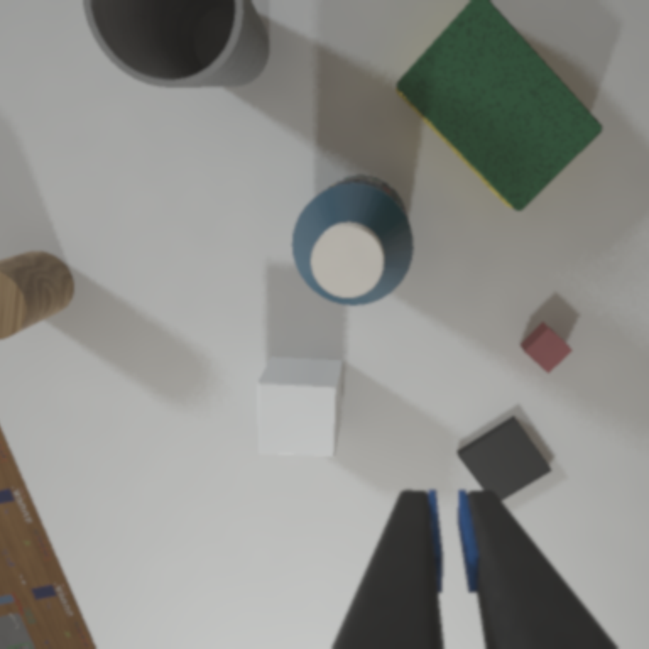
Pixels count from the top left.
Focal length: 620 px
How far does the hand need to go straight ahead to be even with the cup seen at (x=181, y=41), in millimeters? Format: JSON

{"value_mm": 266}

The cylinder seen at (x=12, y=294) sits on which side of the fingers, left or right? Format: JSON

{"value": "left"}

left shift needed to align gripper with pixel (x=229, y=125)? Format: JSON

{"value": true}

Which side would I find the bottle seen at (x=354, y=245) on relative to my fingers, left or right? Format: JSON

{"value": "left"}

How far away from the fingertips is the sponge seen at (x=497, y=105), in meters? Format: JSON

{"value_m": 0.271}

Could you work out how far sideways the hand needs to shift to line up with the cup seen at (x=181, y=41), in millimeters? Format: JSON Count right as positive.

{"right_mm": -128}

